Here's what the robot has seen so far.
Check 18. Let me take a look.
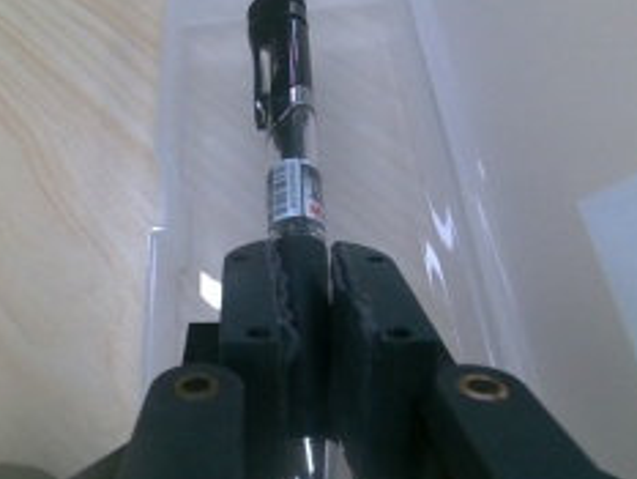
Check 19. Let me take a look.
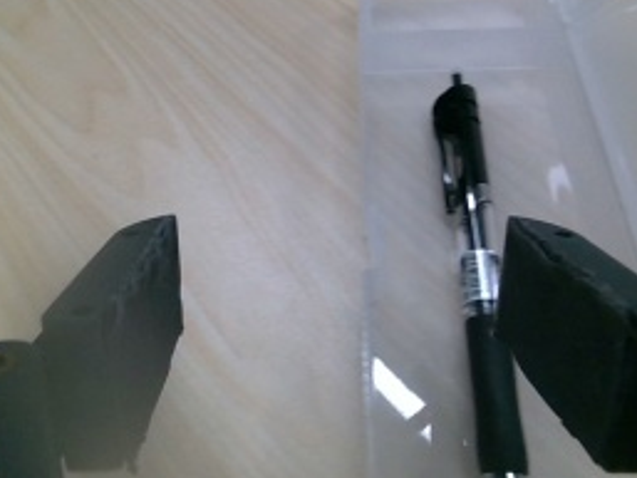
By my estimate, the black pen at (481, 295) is 15.3 cm from the camera.
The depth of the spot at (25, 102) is 21.7 cm.
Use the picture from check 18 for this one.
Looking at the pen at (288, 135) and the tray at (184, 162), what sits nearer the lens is the pen.
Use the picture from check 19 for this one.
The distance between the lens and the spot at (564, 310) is 8.3 cm.
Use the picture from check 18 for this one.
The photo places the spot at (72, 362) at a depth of 14.1 cm.
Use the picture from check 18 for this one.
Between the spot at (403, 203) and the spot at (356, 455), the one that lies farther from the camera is the spot at (403, 203).
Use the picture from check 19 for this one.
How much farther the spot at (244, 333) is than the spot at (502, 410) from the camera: 2.3 cm.
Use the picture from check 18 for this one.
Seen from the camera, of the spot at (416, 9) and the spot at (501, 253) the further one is the spot at (416, 9).
